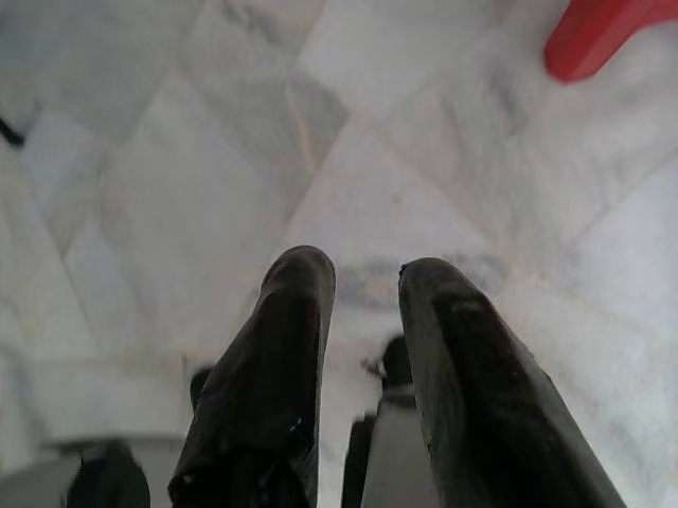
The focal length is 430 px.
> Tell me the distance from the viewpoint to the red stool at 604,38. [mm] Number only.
516
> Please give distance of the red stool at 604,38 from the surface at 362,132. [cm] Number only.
32.7
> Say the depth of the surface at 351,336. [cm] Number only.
63.8
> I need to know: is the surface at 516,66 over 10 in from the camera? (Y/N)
Y.
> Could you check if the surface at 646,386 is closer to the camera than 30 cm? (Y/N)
N.
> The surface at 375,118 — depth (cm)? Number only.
65.3
